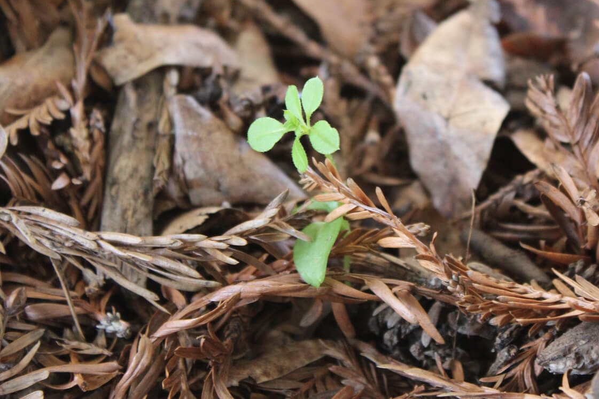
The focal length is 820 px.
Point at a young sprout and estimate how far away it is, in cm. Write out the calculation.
Location: (325, 146)
Edge pixels: (292, 85), (321, 283)
Span in the image = √((321 − 292)² + (283 − 85)²) = 200 px
Physical span ≈ 3.8 cm
Distance = focal length × physical span / span in the image = 820 × 3.8 / 200 = 15.6 cm
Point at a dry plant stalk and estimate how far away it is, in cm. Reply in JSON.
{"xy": [484, 285], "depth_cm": 14.9}
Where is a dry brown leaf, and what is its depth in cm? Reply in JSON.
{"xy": [455, 101], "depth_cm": 19.1}
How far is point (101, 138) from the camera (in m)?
0.18
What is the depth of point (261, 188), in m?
0.18
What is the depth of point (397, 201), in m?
0.19
